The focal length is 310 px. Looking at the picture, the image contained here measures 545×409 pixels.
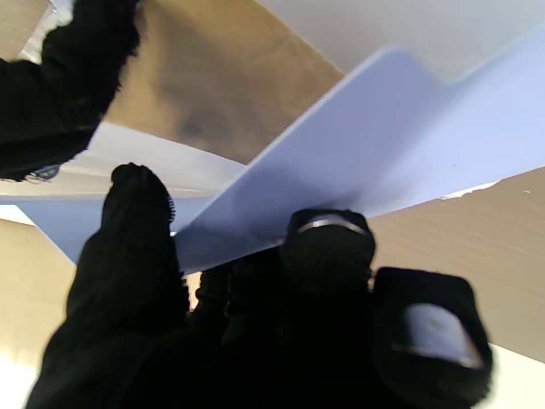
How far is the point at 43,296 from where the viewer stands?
1.426 feet

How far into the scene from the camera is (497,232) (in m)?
0.314

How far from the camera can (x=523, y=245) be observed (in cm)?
31.7

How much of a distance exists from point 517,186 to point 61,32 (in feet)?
1.044

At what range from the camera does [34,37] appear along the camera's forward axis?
0.970 ft

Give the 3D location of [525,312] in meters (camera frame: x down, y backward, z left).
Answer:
(0.138, -0.410, -0.322)

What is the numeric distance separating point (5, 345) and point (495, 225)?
605 millimetres

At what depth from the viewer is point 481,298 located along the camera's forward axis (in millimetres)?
417

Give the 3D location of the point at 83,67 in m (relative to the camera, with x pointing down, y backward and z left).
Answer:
(-0.041, -0.089, 0.056)

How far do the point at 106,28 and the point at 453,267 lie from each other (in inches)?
16.24

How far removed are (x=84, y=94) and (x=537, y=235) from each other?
373 millimetres

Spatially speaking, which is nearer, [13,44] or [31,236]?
[13,44]

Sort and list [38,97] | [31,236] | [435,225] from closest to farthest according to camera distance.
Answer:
[38,97] → [435,225] → [31,236]

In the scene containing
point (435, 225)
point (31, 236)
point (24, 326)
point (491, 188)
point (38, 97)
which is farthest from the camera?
point (31, 236)

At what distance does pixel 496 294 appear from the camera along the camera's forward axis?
0.399m

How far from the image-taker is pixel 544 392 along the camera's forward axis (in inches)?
18.77

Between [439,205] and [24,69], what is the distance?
325 millimetres

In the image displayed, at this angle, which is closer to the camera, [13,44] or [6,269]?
[13,44]

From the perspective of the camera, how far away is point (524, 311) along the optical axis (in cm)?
40.9

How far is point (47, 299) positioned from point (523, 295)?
2.076 feet

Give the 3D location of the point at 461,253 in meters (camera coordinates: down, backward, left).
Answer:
(0.055, -0.356, -0.210)

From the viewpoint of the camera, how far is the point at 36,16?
0.274 m

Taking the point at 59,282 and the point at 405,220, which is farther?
the point at 59,282
